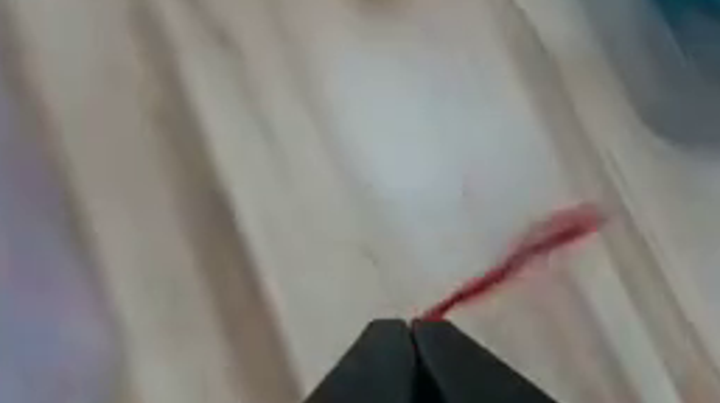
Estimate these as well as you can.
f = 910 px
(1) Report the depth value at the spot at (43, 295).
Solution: approx. 26.1 cm
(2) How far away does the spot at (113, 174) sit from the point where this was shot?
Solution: approx. 26.7 cm
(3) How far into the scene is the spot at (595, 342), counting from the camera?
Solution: approx. 22.9 cm
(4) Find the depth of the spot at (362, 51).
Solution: approx. 25.9 cm
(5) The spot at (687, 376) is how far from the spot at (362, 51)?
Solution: approx. 12.2 cm
